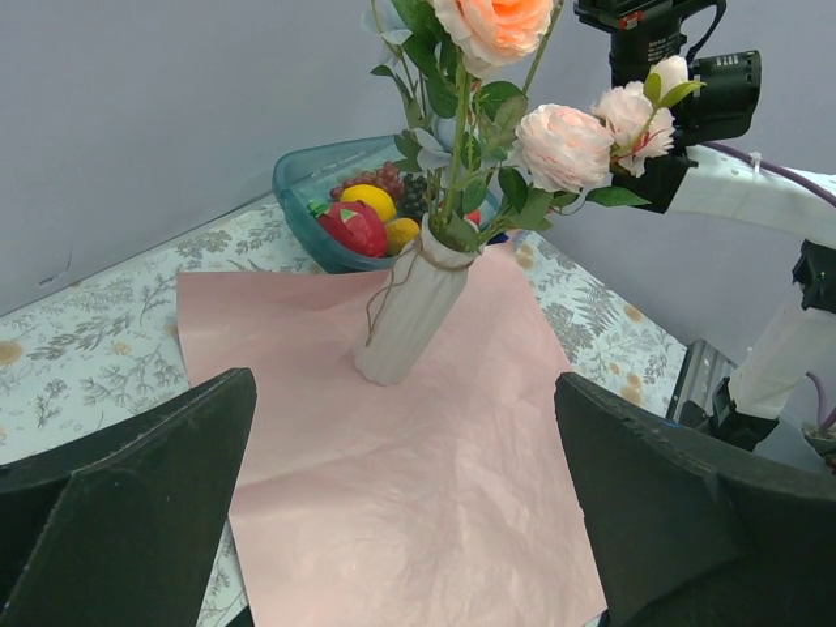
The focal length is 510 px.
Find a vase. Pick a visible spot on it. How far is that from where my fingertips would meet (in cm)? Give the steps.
Where the fingertips would meet: pixel (402, 380), depth: about 14.9 cm
Vase: pixel (425, 284), depth: about 53.4 cm
Ahead = object depth - fingertip depth = 53.4 - 14.9 = 38.5 cm
Right of the fingertips: about 2.0 cm
Down from the fingertips: about -5.3 cm
Straight-line distance = sqrt(ahead^2 + right^2 + down^2) = sqrt(38.5^2 + 2.0^2 + (-5.3)^2) = 38.9 cm
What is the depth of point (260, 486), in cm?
53.0
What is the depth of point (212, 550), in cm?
11.9
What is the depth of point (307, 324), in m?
0.685
